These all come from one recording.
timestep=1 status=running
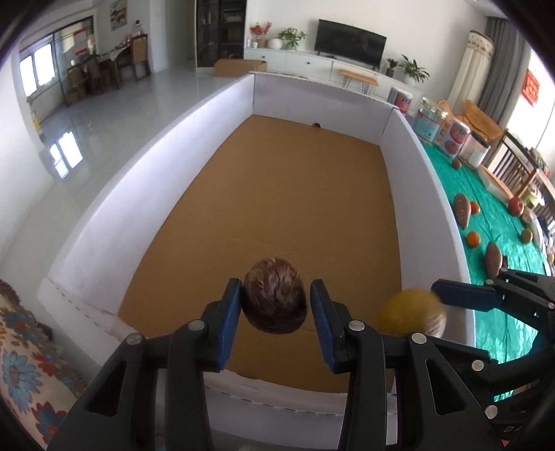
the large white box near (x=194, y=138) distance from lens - 0.24 metres
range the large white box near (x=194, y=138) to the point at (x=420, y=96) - 2.99 metres
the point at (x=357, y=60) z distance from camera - 1.95 metres
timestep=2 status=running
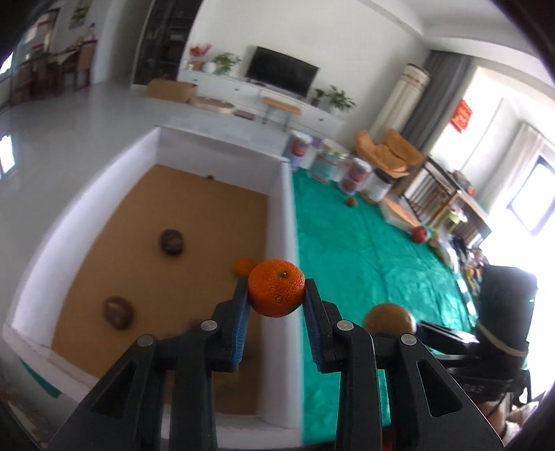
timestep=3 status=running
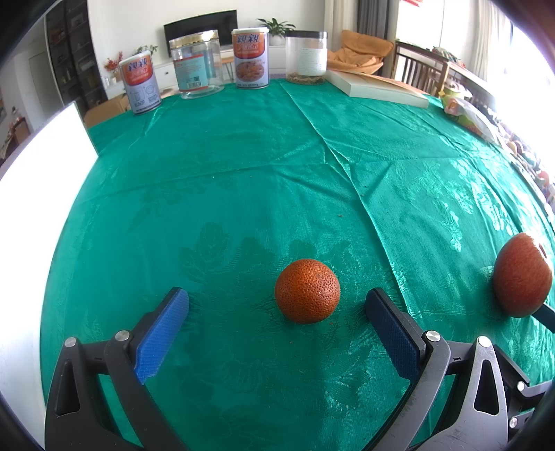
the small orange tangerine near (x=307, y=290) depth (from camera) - 0.09 metres
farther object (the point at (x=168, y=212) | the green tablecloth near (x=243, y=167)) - The green tablecloth near (x=243, y=167)
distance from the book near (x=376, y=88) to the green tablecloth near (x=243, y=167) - 0.31 metres
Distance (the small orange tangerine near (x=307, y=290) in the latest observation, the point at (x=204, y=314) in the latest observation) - 0.06 metres
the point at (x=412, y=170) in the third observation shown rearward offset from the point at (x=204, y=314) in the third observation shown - 0.07 metres
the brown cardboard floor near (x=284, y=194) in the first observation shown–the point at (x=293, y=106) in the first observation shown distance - 0.23 metres
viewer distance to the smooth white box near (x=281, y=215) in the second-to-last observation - 0.35 metres
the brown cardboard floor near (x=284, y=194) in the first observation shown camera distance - 0.27 metres
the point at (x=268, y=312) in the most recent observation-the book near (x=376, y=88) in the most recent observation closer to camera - The point at (x=268, y=312) in the most recent observation
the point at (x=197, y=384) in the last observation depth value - 0.08 metres
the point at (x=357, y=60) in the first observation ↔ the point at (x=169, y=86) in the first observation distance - 2.45 metres
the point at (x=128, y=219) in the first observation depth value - 0.17 metres
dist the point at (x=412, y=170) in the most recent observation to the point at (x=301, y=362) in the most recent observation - 0.20 metres
